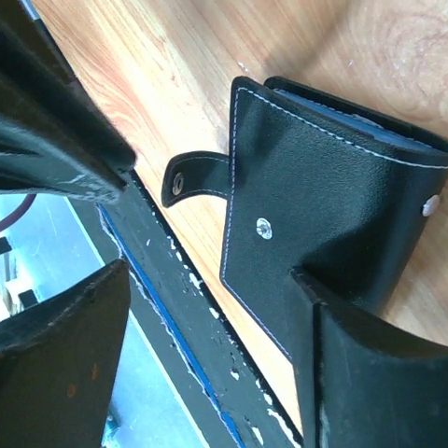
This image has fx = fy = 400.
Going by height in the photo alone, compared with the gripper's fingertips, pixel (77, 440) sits lower.
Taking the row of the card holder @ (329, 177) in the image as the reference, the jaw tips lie below it.
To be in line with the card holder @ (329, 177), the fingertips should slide 0.038 meters right.
